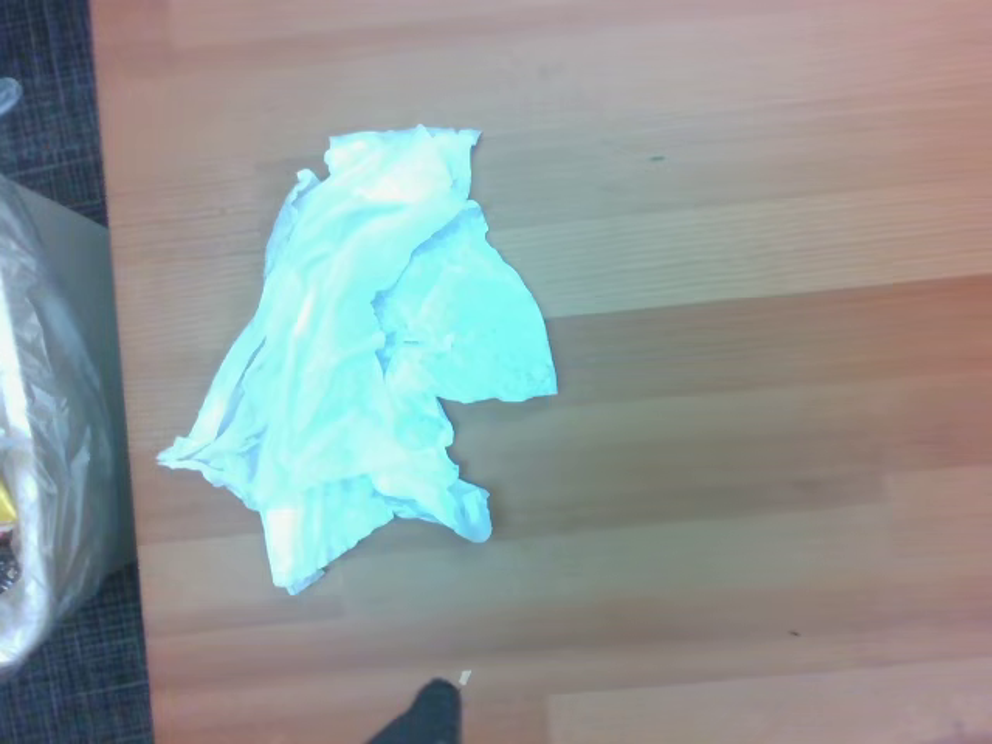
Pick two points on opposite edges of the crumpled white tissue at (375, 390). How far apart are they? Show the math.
Physical size: about 22.9 cm
Opposite edges: (280, 586), (470, 198)
Size in the image = sqrt((470 - 280)^2 + (586 - 198)^2) = 432 px
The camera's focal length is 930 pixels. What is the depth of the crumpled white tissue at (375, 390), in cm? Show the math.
Depth = focal length * physical size / size in the image = 930 * 22.9 / 432 = 49.3 cm
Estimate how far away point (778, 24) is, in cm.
50.9
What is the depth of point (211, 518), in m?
0.500
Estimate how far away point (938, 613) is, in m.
0.495
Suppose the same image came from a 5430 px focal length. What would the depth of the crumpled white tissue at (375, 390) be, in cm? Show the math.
Depth = focal length * physical size / size in the image = 5430 * 22.9 / 432 = 287.8 cm
